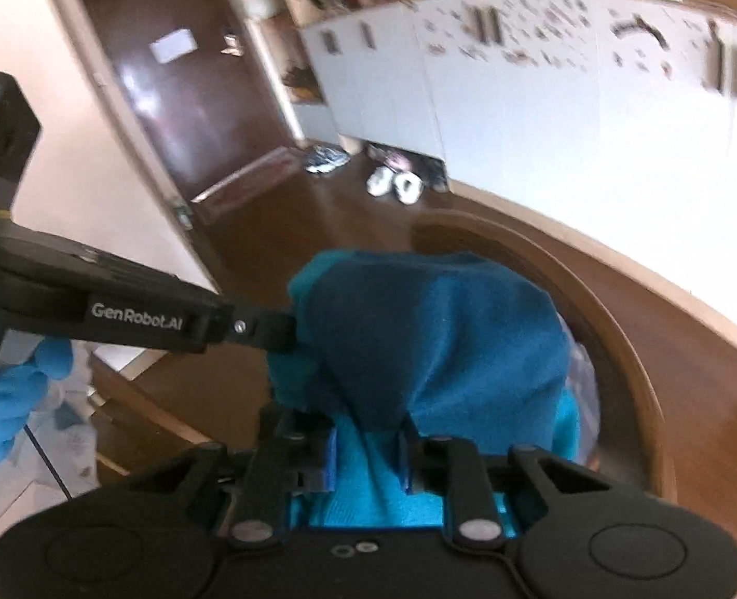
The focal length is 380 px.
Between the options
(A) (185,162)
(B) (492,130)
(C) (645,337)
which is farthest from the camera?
(A) (185,162)

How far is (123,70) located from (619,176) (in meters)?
2.98

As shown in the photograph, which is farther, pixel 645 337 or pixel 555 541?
pixel 645 337

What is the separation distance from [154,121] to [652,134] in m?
2.94

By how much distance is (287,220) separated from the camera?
2195mm

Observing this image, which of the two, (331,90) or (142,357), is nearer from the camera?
(142,357)

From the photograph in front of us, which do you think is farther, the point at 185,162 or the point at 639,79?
the point at 185,162

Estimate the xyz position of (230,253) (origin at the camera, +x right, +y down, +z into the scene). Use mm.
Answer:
(-803, -280, 2143)

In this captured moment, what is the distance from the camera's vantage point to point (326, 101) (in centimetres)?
227.6

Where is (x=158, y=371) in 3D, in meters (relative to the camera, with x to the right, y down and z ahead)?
(-1.009, 0.331, 1.628)

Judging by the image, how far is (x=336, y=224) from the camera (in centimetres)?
198.0

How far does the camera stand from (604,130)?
91.6 centimetres

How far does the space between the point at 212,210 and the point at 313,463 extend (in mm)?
2941

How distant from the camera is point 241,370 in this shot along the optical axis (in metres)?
1.48

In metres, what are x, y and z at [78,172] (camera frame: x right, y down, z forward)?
(-1.038, -0.483, 1.039)

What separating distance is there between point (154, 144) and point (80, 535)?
3078 mm

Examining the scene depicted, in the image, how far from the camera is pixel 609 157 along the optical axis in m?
0.96

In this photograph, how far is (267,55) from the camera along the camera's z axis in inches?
96.52

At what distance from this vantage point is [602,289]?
1.18 metres

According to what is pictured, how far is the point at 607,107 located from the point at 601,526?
47.27 inches

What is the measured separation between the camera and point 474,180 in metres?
1.64

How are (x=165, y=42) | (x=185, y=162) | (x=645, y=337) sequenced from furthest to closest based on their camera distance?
(x=185, y=162), (x=165, y=42), (x=645, y=337)

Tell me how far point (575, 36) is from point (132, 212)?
1600mm
